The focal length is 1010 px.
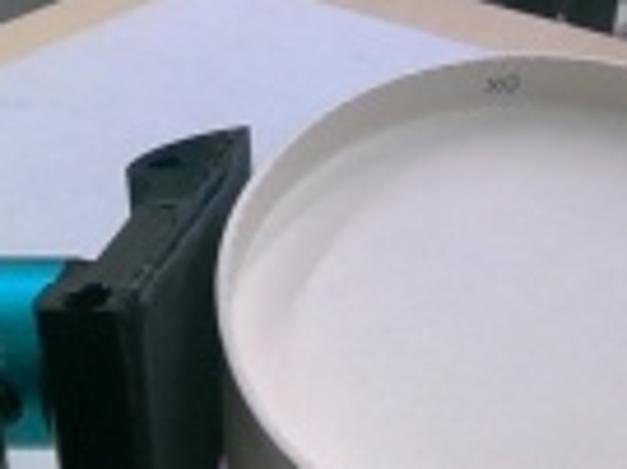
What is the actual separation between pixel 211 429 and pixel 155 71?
45.9 centimetres

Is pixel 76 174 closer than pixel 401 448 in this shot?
No

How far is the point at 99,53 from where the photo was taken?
1.800 feet

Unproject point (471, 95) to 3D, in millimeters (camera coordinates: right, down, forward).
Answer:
(17, -15, 107)

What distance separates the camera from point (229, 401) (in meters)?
0.083

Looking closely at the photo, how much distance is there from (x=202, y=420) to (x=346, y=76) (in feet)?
1.518

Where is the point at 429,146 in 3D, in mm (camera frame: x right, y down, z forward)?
(12, -9, 102)

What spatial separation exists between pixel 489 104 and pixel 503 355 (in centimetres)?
3.5

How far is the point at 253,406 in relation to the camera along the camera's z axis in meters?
0.078

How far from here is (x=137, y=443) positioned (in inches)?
3.17

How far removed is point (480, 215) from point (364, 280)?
0.013m

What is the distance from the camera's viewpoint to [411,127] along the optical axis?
10.5 cm

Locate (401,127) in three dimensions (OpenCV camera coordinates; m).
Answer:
(0.009, -0.011, 0.105)

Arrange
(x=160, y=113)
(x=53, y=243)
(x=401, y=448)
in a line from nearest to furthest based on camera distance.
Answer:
1. (x=401, y=448)
2. (x=53, y=243)
3. (x=160, y=113)

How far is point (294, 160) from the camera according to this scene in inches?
3.76

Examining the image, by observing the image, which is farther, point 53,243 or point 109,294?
point 53,243

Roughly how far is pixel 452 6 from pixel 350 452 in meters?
0.610

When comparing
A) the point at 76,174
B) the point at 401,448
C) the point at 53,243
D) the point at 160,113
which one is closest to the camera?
the point at 401,448

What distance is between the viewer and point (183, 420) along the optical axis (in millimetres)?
86

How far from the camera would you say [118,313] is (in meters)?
0.077

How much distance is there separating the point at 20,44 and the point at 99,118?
0.110 meters

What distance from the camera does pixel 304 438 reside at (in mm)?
79

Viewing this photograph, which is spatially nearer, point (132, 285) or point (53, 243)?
point (132, 285)
